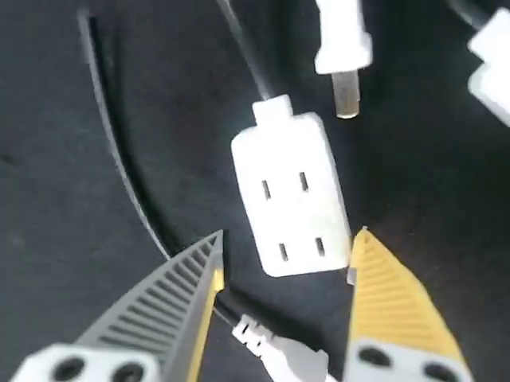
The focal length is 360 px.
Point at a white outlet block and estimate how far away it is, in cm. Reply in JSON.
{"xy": [290, 203], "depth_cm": 11.2}
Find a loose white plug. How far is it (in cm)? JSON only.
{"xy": [343, 48], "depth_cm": 9.5}
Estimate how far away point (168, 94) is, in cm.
13.4
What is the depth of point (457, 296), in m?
0.13
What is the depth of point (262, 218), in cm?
11.5
